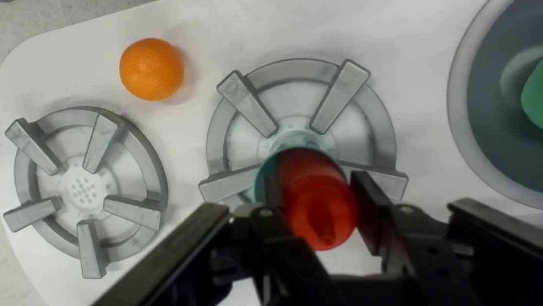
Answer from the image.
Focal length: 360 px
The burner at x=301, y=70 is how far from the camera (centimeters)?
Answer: 24.0 cm
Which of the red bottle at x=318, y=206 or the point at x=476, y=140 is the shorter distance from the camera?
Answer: The red bottle at x=318, y=206
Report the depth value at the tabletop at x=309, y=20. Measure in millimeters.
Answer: 240 mm
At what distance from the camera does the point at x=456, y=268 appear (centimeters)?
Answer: 9.2 cm
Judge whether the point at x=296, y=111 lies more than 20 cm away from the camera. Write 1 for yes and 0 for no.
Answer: 1
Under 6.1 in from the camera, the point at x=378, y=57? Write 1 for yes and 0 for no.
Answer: 0
